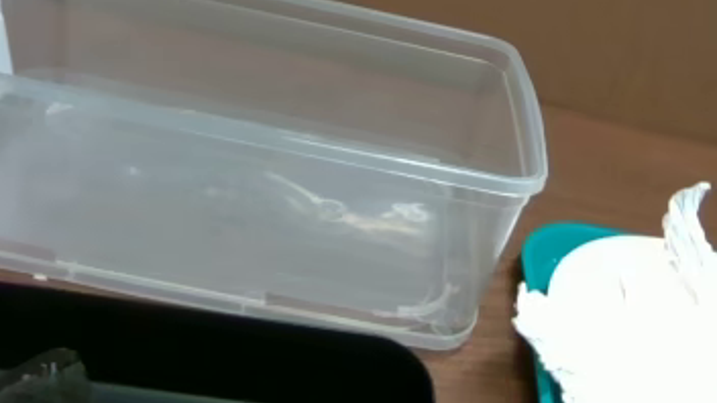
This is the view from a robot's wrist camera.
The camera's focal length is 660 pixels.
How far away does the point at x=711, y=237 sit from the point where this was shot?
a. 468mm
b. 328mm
a. 468mm
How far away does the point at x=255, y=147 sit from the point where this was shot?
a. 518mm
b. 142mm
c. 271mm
c. 271mm
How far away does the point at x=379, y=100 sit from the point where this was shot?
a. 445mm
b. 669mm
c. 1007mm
a. 445mm
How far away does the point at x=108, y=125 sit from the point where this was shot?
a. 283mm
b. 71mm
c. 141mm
a. 283mm
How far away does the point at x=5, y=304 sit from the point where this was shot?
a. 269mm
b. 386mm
a. 269mm
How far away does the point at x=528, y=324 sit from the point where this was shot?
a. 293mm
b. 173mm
a. 293mm
